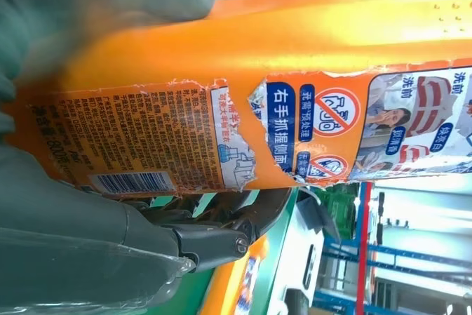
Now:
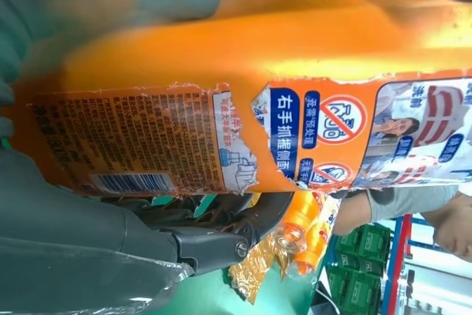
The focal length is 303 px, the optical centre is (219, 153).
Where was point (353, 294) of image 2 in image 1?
[332, 213]
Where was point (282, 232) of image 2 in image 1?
hidden
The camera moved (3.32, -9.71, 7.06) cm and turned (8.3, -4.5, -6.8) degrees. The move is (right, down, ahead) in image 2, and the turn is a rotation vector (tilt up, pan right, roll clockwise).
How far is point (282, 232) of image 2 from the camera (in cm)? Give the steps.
Match in image 1: hidden, so can't triangulate
Estimated depth: about 51.8 cm
